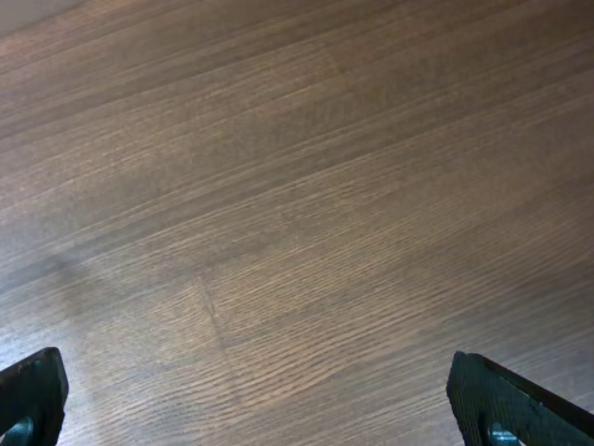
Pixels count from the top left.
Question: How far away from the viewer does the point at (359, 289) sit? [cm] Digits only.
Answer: 29.2

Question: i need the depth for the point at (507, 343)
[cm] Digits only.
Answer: 28.4

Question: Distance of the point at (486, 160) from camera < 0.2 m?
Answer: No

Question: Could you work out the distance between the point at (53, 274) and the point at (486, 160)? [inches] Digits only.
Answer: 13.6

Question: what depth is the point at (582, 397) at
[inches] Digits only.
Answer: 10.8

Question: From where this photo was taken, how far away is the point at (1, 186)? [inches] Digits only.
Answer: 12.3

